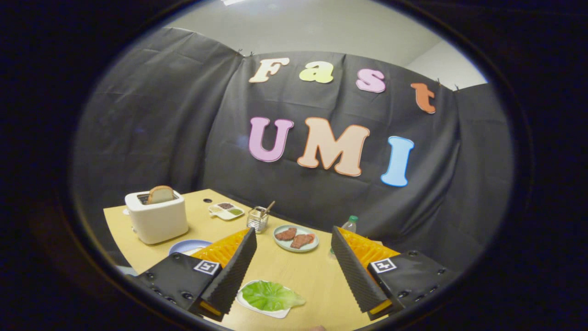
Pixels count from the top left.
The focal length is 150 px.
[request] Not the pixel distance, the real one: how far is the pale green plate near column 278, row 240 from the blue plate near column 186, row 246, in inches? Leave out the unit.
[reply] 15.1
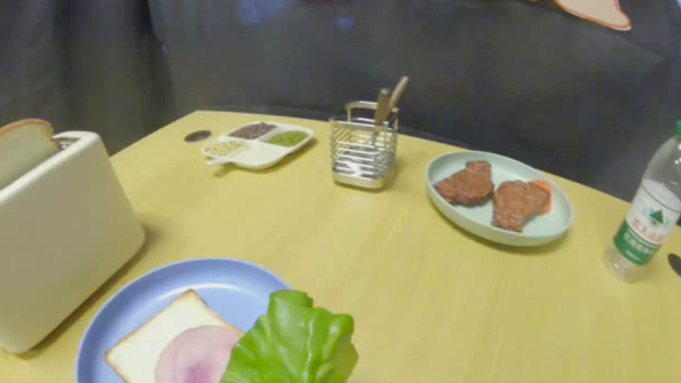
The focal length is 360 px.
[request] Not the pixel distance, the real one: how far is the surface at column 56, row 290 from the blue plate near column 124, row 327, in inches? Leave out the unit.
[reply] 3.6
